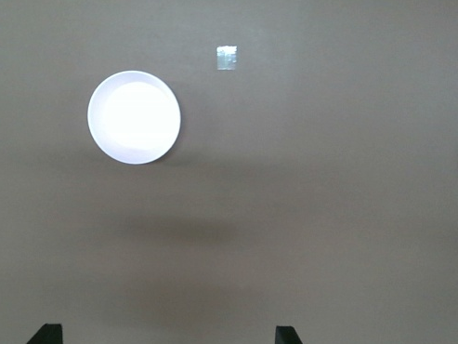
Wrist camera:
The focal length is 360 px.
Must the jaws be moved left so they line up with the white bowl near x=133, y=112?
yes
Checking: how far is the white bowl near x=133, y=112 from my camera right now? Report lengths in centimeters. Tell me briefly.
That's 50.8 cm.
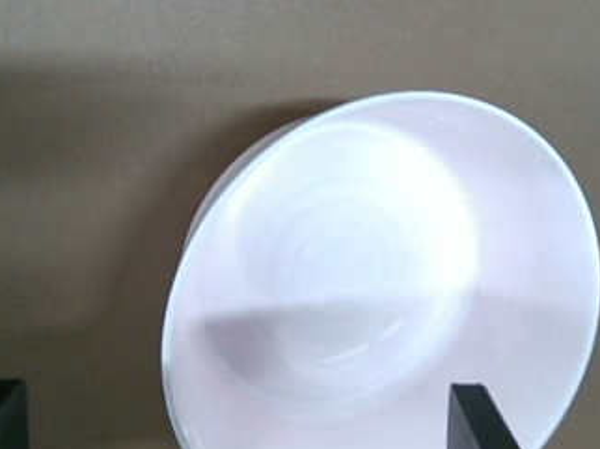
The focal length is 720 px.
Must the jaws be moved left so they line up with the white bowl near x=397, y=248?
no
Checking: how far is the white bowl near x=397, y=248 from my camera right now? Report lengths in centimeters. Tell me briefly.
That's 22.2 cm.
